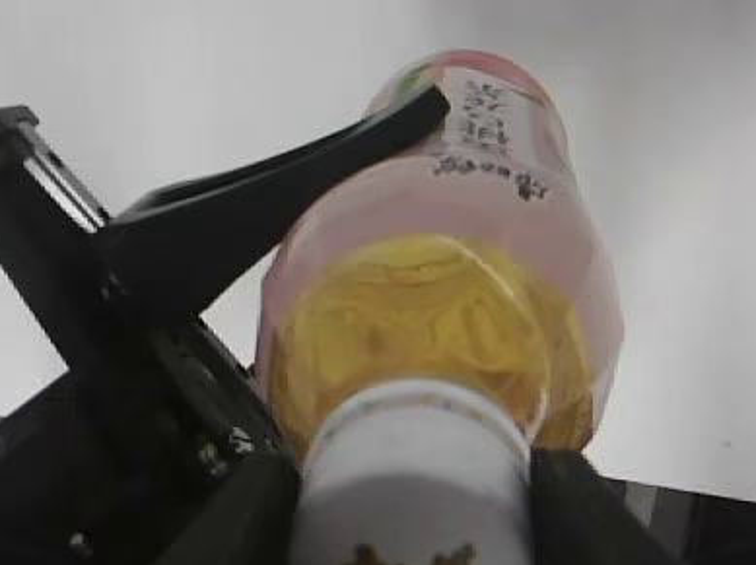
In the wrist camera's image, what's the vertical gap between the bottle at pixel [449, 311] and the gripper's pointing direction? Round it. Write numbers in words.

two centimetres up

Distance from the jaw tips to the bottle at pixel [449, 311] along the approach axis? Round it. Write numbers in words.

two centimetres

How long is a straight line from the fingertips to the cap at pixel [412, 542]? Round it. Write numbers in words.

two centimetres

